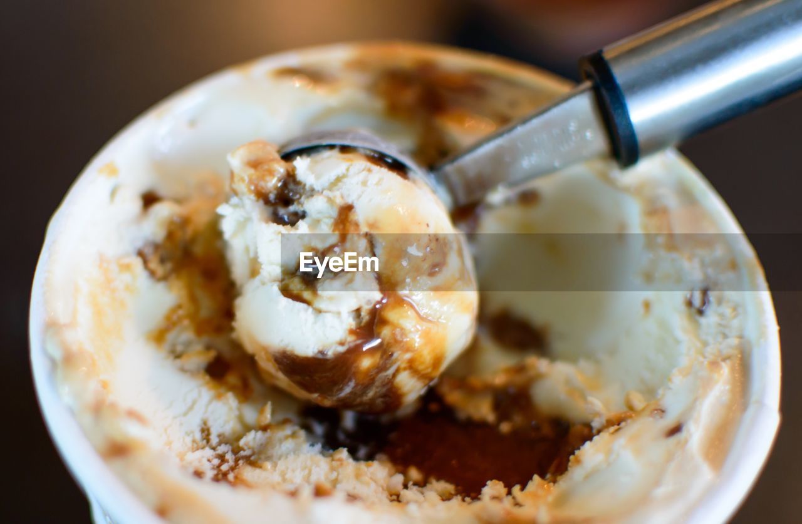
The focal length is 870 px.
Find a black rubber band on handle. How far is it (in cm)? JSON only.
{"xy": [612, 107], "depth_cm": 14.7}
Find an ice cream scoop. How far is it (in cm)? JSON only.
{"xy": [333, 303], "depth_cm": 14.0}
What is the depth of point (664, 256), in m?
0.16
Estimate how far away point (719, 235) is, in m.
0.15
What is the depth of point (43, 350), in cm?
12.9
